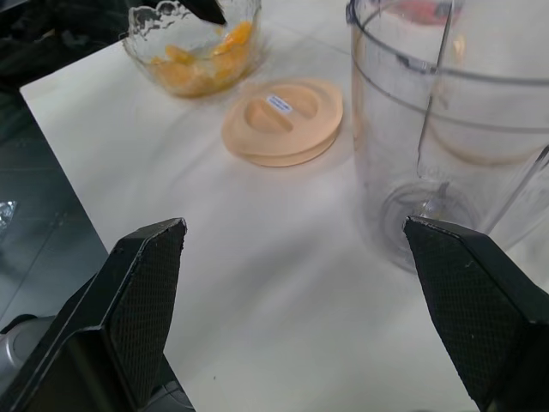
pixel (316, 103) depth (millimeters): 364
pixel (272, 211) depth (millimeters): 307
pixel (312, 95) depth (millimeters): 372
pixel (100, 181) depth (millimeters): 369
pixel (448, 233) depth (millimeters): 78
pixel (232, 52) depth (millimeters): 410
